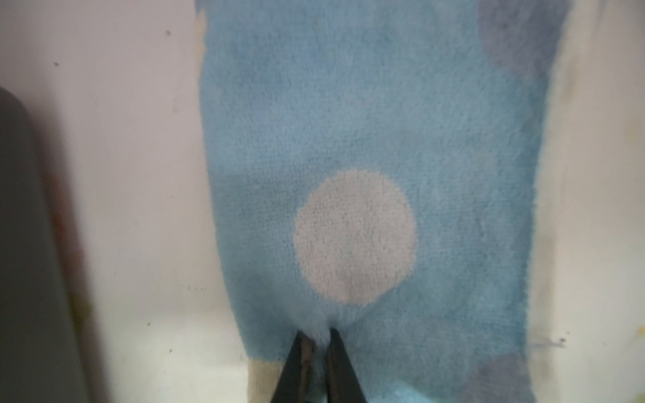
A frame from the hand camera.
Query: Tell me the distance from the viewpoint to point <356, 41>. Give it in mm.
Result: 79
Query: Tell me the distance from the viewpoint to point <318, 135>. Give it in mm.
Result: 83
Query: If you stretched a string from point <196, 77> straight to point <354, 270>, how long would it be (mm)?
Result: 92
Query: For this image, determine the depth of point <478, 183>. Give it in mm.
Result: 83
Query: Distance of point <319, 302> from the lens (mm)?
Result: 92
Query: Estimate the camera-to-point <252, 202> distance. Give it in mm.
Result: 89
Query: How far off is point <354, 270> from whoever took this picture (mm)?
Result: 92
